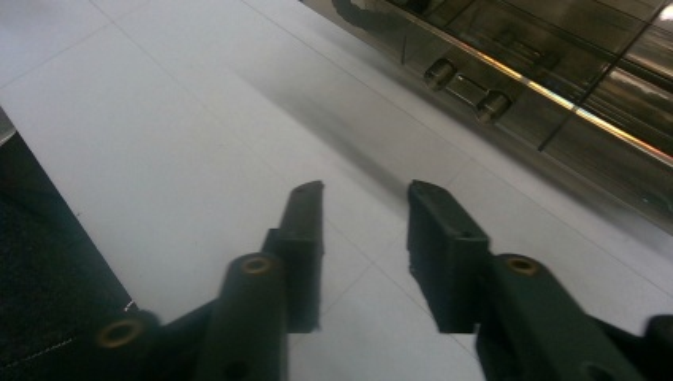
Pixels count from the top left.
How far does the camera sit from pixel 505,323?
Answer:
60 mm
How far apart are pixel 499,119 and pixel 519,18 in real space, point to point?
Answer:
83 mm
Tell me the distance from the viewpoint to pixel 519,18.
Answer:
177 mm
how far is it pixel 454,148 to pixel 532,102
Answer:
95 mm
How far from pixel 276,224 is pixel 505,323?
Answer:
160 mm
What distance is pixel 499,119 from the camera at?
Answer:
133 mm
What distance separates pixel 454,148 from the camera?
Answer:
221 mm
